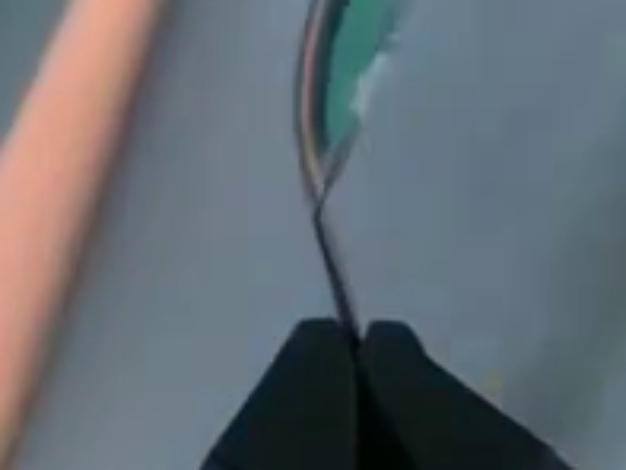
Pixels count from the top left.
| the spoon at pixel [351, 103] depth from viewpoint | 14.5 cm |
| camera range to the fork at pixel [27, 230] | 14.8 cm |
| the surface at [170, 144] distance from viewpoint | 15.1 cm |
| camera-to-surface at [579, 379] distance | 14.1 cm |
| depth of the surface at [160, 157] | 15.1 cm |
| distance from camera to the surface at [163, 379] | 15.7 cm |
| depth of the surface at [475, 341] | 14.4 cm |
| straight-line distance the spoon at pixel [351, 103] to the fork at pixel [27, 230] | 5.0 cm |
